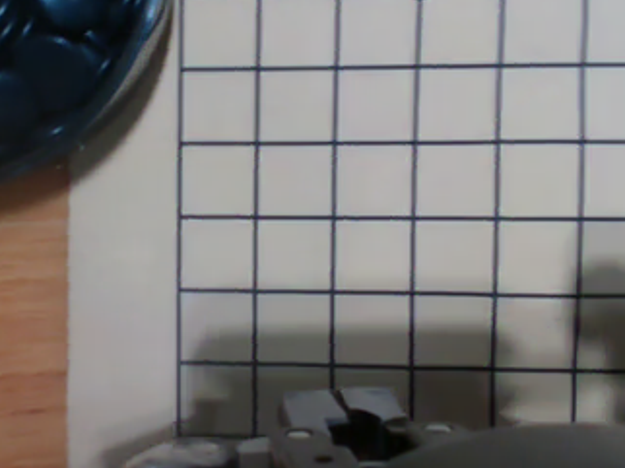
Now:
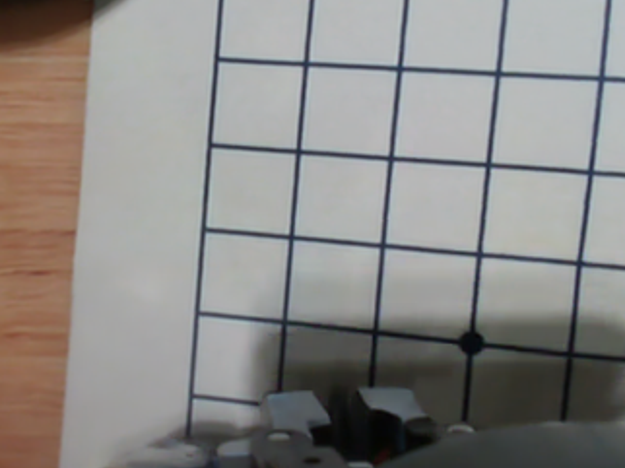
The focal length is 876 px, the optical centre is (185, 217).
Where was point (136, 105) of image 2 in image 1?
[113, 260]
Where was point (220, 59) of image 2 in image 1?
[182, 216]
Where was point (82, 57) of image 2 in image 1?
[62, 220]
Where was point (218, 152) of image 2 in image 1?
[187, 296]
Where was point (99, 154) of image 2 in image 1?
[83, 304]
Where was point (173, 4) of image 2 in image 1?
[139, 172]
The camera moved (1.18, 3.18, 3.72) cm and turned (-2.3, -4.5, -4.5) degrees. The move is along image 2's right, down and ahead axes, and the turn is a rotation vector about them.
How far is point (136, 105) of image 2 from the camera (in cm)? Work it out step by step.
Match in image 1: (113, 260)
Lens distortion: small
Corrected for the turn = (113, 260) rotated by (2.3, 4.5, 4.5) degrees = (180, 222)
Parallax in y = 222 − 105 = 117 px
Pixels from centre = 222 − 217 = 5 px
Depth = (focal length × move down − pixels from centre × move ahead) ÷ parallax = (876 × 3.18 − 5 × 3.72) ÷ 117 = (2785.68 − 18.6) ÷ 117 = 2767.08 ÷ 117 = 23.7 cm
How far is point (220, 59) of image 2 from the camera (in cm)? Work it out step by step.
Match in image 1: (182, 216)
Lens distortion: small
Corrected for the turn = (182, 216) rotated by (2.3, 4.5, 4.5) degrees = (252, 183)
Parallax in y = 183 − 59 = 124 px
Pixels from centre = 183 − 217 = -34 px
Depth = (focal length × move down − pixels from centre × move ahead) ÷ parallax = (876 × 3.18 − (-34) × 3.72) ÷ 124 = (2785.68 − (-126.48)) ÷ 124 = 2912.16 ÷ 124 = 23.5 cm
